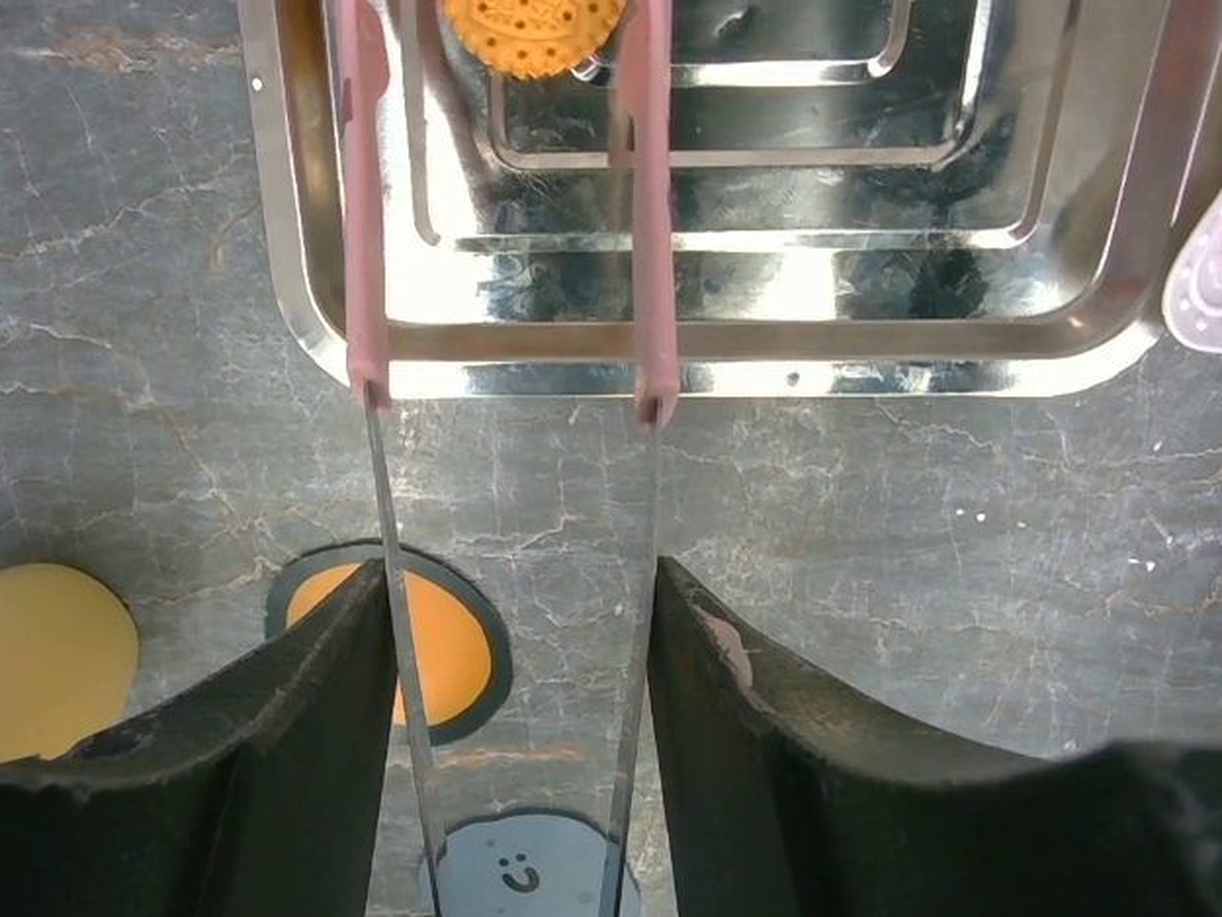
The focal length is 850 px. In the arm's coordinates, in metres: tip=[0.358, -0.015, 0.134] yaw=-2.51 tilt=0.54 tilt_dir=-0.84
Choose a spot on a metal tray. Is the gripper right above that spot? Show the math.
Metal tray: at (953, 155)
Where the gripper would land: (546, 398)
Gap right in the image ~ 0.113 m
Gap up in the image ~ 0.071 m
Image right, in the arm's axes = (cos(yaw), sin(yaw)) = (cos(-2.51), sin(-2.51)) = (-0.807, -0.590)
Image up, in the arm's axes = (-sin(yaw), cos(yaw)) = (0.590, -0.807)
Move = gap right * image right + gap up * image up = 0.113 * (-0.807, -0.590) + 0.071 * (0.590, -0.807) = (-0.049, -0.124) m
Goal = tip + move = (0.358, -0.015) + (-0.049, -0.124) = (0.309, -0.139) m
Length of the move = sqrt((-0.049)**2 + (-0.124)**2) = 0.133 m
Lined up (within 0.02 m)? 0.133 >= 0.02, so no
